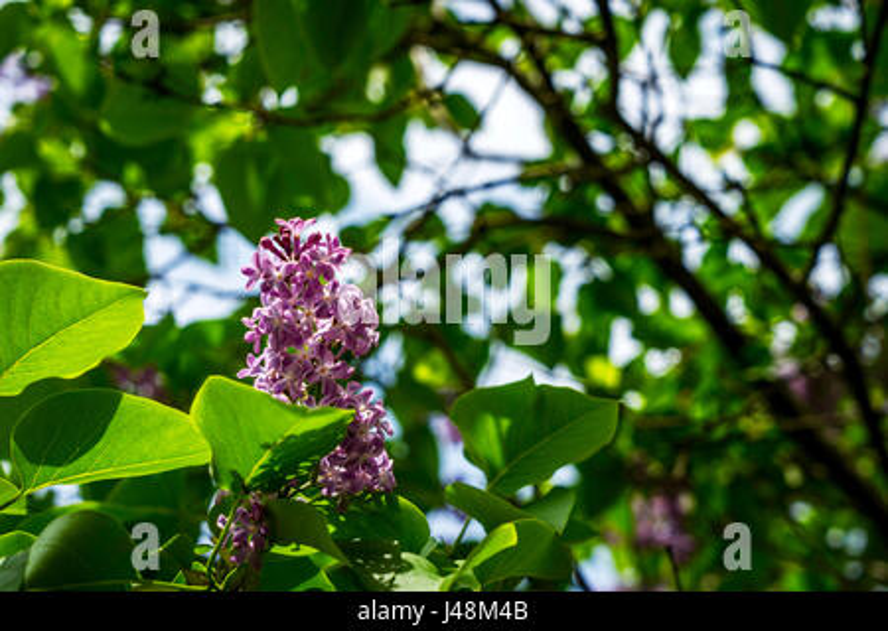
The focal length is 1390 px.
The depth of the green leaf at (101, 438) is 60.0 cm.
